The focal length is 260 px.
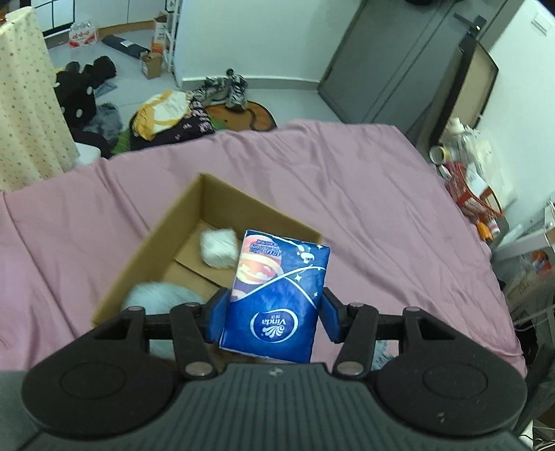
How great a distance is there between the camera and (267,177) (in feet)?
1.319

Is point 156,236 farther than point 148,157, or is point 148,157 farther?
point 148,157

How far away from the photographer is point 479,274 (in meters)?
0.448

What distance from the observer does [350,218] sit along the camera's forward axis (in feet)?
1.339

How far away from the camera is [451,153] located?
671mm

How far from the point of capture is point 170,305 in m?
0.197

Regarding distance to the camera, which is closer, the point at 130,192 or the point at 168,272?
the point at 168,272

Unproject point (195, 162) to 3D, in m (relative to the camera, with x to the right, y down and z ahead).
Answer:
(-0.124, -0.107, 0.379)

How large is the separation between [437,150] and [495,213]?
0.925 feet

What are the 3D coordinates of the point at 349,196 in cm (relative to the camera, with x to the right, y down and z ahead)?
(13.3, -6.0, 44.0)

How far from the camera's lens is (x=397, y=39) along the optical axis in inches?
35.76

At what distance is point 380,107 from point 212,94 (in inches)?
34.03

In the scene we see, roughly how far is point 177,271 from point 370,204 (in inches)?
13.48

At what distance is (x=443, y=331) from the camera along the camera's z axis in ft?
0.237

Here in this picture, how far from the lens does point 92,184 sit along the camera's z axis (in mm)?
309

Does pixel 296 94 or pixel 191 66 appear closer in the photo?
pixel 191 66

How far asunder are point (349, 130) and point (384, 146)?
0.100 meters
